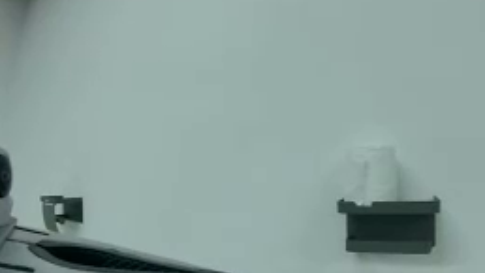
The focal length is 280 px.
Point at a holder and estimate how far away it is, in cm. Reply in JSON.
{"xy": [390, 223], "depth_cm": 51.9}
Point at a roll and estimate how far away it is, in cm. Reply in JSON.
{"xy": [378, 172], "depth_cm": 46.2}
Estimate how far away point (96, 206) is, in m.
0.907
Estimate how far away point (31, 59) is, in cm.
138.9
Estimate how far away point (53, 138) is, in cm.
110.7
